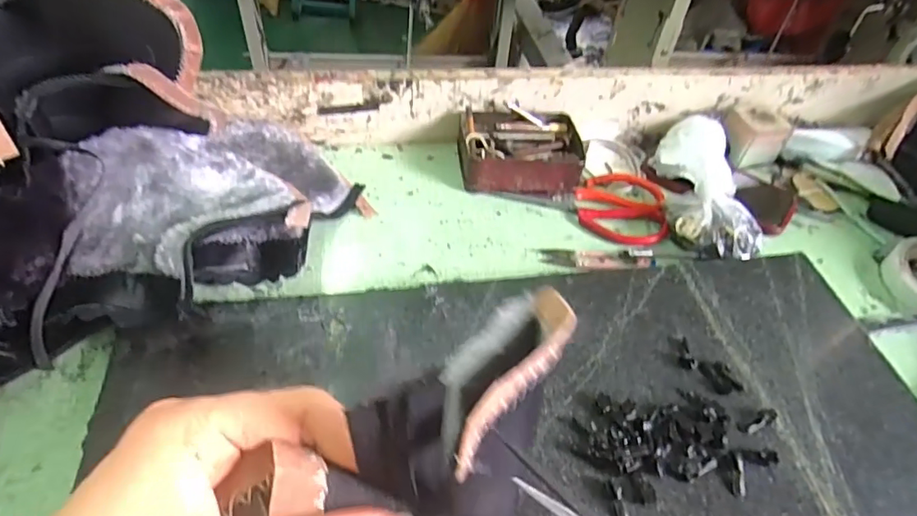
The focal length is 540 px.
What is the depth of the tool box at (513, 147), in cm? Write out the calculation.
Edges: (457, 150), (585, 156)
Actual size ~ 13.9 cm
Apparent size = sqrt((585 - 457)**2 + (156 - 150)**2) = 128 px
Distance from the camera = focal length * actual size / apparent size = 540 * 13.9 / 128 = 58.6 cm
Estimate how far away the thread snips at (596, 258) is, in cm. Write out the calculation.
Edges: (541, 260), (656, 260)
Actual size ~ 10.8 cm
Apparent size = 656 - 541 = 115 px
Distance from the camera = focal length * actual size / apparent size = 540 * 10.8 / 115 = 50.7 cm
